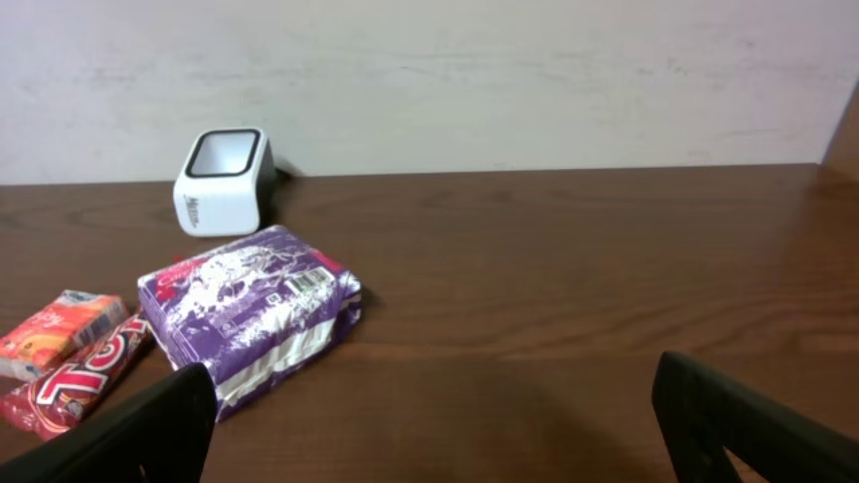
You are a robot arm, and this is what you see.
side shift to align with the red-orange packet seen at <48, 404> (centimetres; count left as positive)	23.5
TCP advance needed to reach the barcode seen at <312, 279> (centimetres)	19.6
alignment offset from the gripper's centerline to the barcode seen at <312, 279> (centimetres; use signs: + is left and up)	(8.1, -8.2)
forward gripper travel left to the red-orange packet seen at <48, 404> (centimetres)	12.8
